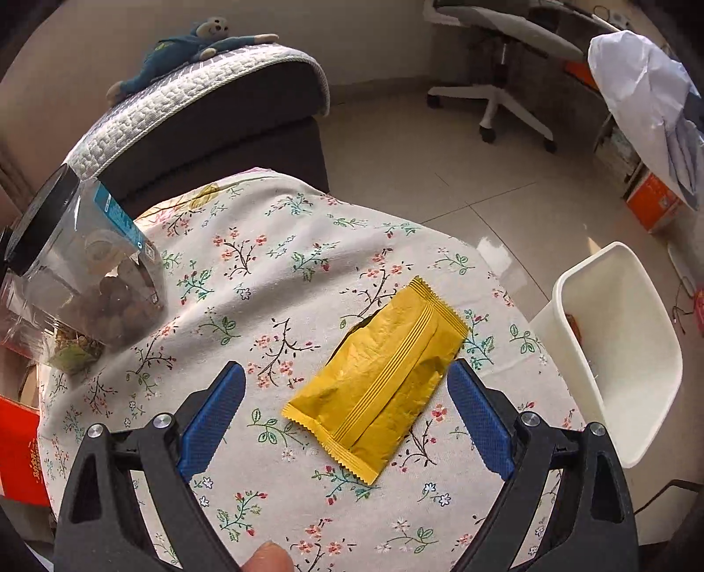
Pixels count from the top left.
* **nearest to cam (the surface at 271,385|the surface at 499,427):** surface at 499,427
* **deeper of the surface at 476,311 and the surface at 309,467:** surface at 476,311
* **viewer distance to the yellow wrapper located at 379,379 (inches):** 6.1
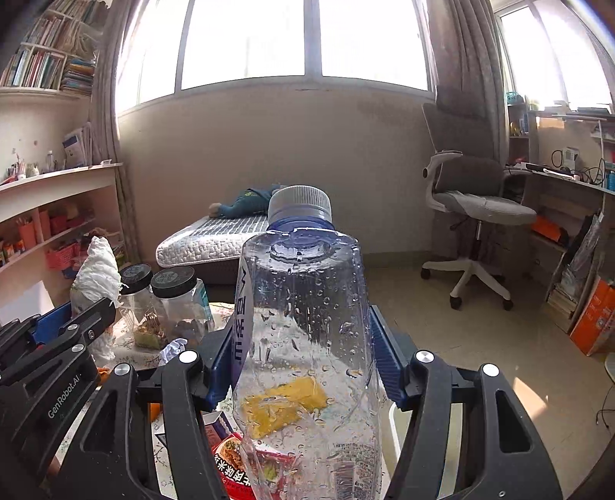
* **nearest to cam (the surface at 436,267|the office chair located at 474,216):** office chair located at 474,216
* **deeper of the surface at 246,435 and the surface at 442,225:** surface at 442,225
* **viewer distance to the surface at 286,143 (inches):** 44.7
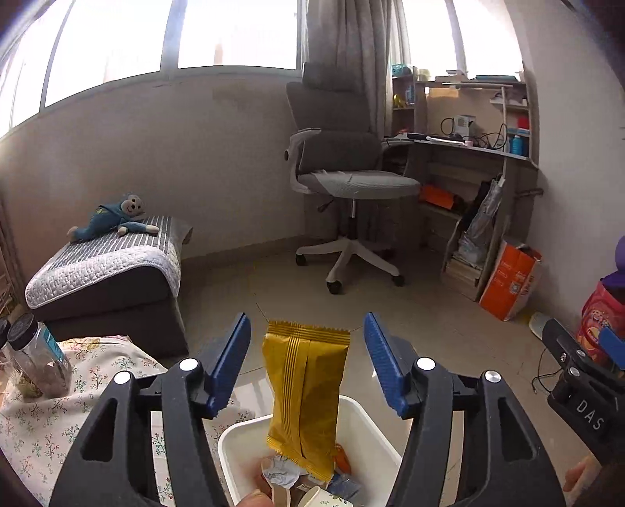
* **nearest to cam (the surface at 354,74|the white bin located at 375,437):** white bin located at 375,437
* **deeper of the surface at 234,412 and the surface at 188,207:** surface at 188,207
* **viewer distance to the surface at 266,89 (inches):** 40.2
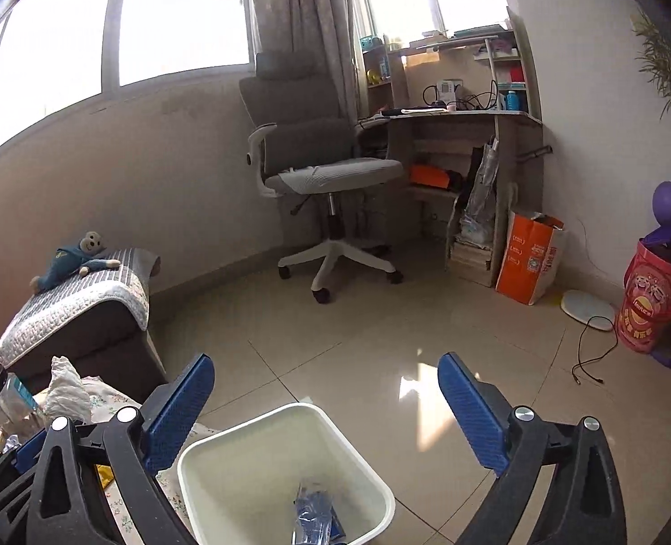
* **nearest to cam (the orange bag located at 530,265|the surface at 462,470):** surface at 462,470
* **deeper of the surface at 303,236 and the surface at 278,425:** surface at 303,236
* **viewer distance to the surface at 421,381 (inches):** 26.4
